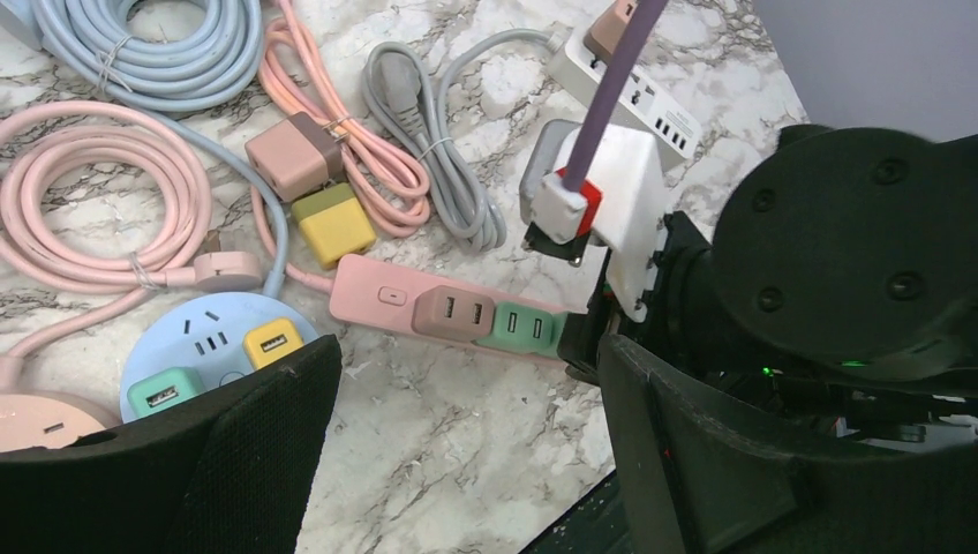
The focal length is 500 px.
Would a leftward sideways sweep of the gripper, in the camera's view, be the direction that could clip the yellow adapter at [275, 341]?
yes

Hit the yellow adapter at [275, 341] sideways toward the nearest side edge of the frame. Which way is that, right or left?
left

